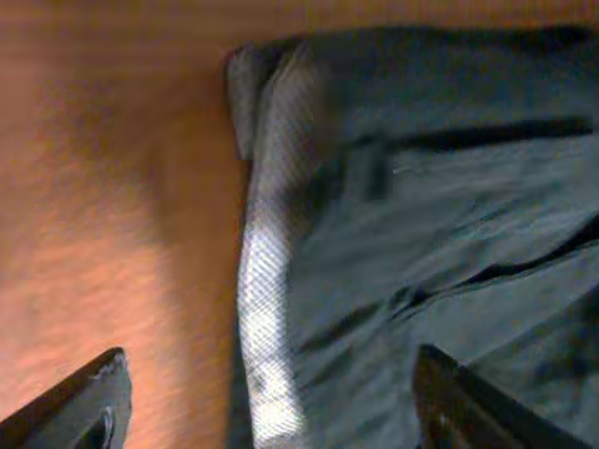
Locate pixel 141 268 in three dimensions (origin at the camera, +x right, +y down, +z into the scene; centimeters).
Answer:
(-4.9, 1.4, 12.3)

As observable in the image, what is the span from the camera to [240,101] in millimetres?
121

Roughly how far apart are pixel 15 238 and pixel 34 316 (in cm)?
2.3

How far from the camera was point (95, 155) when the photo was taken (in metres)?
0.11

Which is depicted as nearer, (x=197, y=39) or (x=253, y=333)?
(x=197, y=39)

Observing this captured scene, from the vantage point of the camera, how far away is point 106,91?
4.21 inches

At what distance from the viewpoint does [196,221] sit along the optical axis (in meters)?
0.13

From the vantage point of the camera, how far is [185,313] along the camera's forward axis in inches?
5.26

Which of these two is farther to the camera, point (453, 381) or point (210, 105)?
point (210, 105)

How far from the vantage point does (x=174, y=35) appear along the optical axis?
4.42 inches

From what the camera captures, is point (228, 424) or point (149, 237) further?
point (228, 424)

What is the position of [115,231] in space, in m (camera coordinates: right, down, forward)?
(-0.055, 0.002, 0.117)

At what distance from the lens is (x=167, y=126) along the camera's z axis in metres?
0.12

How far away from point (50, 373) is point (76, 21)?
99 millimetres

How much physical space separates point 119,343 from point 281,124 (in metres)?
0.09

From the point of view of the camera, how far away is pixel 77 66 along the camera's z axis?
10.3 cm

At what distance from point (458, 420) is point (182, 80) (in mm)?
108

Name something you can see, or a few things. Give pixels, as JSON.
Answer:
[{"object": "pale grey lining band", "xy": [272, 287]}]
